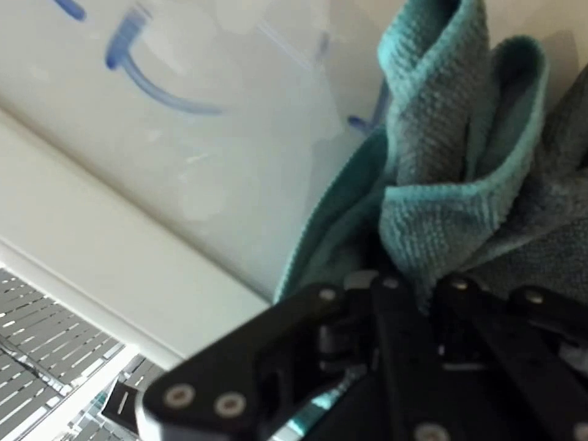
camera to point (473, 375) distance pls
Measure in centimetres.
9.1 centimeters.
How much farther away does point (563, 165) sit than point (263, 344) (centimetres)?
3.4 centimeters.
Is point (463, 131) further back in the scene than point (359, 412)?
Yes.
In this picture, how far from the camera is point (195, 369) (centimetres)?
9.1 centimeters.
